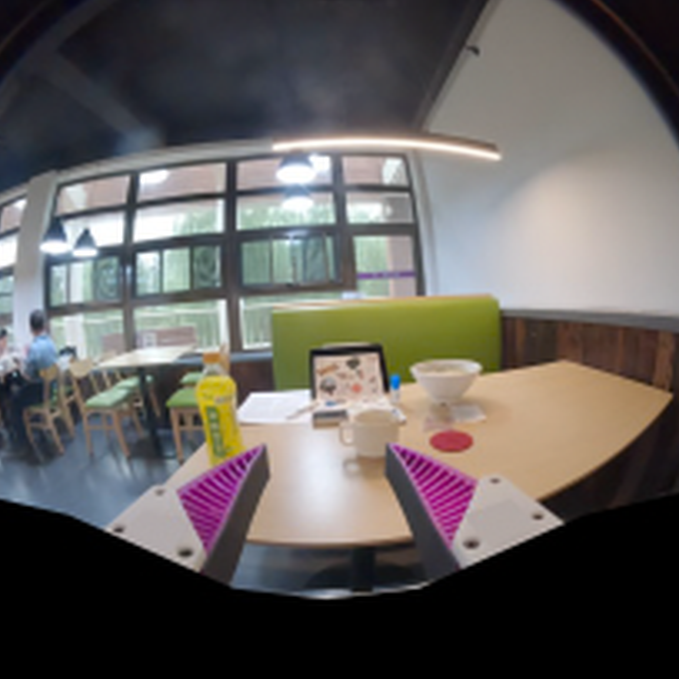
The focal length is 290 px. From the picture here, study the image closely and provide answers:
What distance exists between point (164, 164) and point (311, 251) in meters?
2.35

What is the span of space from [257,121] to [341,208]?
1545 mm

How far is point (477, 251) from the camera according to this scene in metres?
2.30

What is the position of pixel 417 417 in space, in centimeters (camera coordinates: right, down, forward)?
(19.5, 19.4, 68.9)

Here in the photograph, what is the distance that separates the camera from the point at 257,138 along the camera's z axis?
9.164 ft

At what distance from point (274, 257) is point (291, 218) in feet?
1.84

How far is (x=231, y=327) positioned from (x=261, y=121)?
2.52 meters

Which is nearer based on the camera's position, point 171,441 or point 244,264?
point 171,441

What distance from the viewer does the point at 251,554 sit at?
103.1cm

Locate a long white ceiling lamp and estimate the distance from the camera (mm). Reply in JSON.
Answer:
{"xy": [387, 144], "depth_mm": 1188}

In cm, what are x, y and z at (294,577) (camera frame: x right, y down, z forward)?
(-17.6, 100.8, 89.8)

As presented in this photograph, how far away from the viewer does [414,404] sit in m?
0.79

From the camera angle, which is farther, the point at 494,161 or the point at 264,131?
the point at 264,131

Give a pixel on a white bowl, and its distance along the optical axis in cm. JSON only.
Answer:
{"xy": [447, 381], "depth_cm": 71.2}

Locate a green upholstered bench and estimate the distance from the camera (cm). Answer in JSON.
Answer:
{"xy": [387, 327], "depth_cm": 156.7}

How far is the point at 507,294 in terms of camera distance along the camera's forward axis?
1929 millimetres

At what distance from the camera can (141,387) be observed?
1983mm

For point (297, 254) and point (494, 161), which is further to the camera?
point (297, 254)

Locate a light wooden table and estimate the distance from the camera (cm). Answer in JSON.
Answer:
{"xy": [537, 424], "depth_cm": 52.6}

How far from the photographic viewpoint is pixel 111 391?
202.7 cm

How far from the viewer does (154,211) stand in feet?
9.35

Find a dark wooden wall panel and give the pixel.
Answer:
[607,347]
